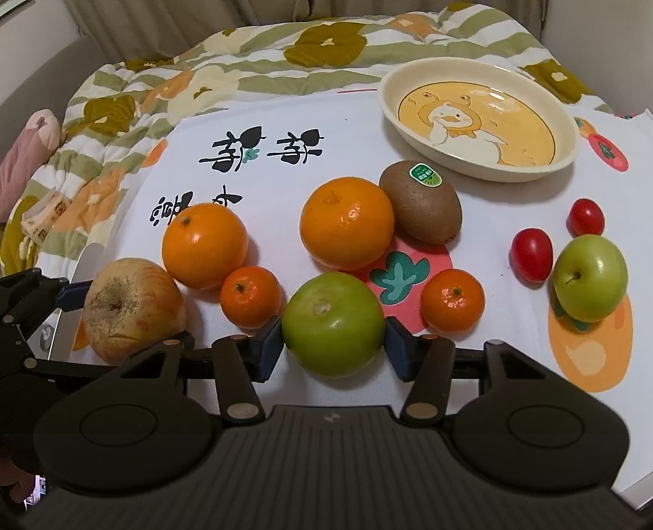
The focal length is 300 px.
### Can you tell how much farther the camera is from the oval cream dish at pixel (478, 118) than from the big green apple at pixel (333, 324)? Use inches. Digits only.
5.3

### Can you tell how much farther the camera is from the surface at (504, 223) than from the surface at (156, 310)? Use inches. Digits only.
2.1

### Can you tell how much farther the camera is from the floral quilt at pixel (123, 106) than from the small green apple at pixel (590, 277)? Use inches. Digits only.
26.2

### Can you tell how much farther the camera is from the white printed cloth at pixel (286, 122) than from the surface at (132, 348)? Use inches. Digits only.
6.6

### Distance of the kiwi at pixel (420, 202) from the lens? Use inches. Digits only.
7.0

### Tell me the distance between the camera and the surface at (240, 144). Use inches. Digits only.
11.6

